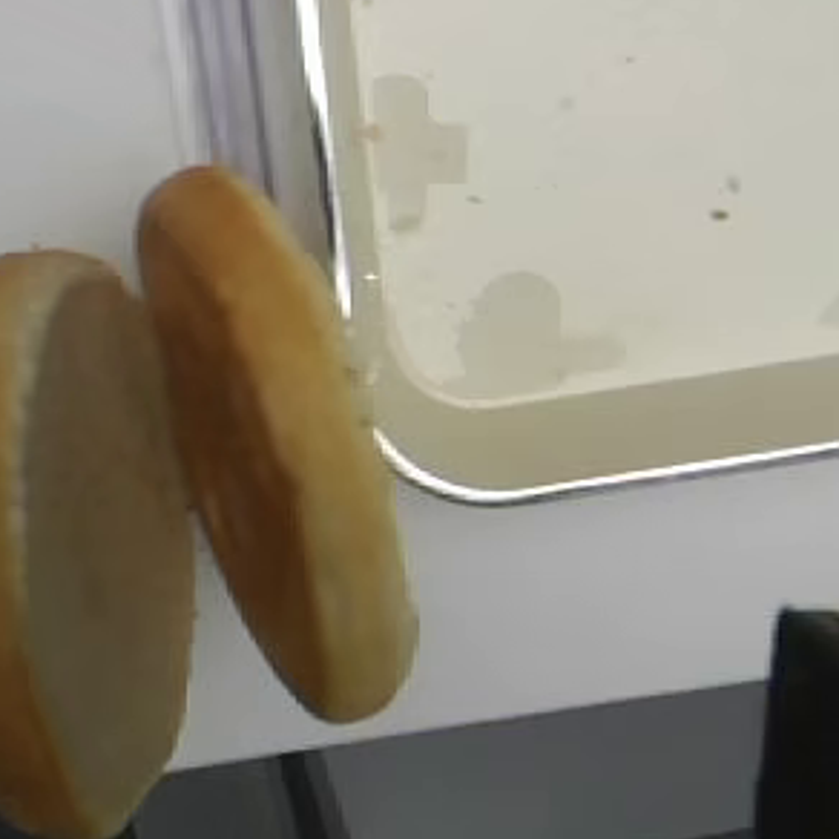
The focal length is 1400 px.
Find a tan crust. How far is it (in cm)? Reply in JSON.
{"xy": [283, 461], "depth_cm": 18.5}
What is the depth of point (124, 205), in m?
0.258
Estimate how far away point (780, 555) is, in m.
0.290
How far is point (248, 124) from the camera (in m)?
0.255
